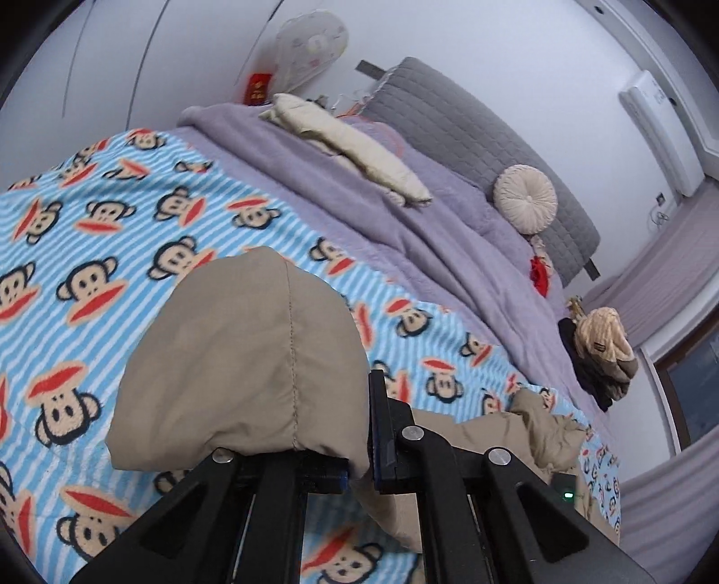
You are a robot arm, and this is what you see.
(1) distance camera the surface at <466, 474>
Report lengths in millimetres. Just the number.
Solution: 62
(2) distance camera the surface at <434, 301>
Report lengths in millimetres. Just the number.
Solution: 491
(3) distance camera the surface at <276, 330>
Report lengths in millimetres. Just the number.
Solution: 77
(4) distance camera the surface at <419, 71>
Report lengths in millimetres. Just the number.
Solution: 1060
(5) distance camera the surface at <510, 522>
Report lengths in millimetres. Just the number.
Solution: 39
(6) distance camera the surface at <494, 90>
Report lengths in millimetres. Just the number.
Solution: 1075
